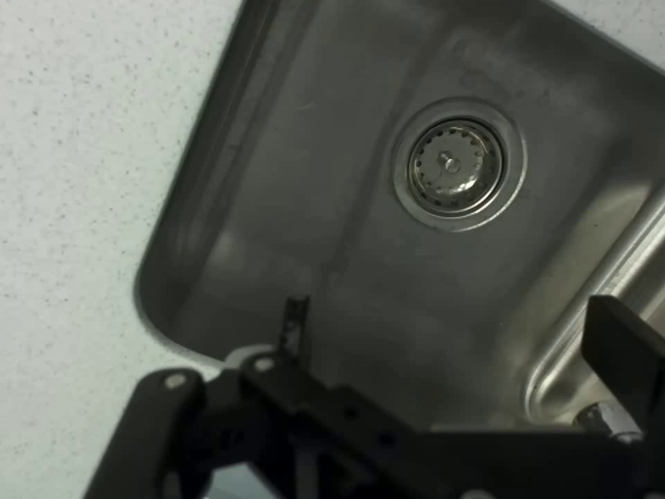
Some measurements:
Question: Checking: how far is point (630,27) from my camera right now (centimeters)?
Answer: 24.8

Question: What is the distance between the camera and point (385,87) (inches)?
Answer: 16.0

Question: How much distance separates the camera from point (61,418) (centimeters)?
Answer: 33.8

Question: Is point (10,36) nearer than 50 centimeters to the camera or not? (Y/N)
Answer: Y

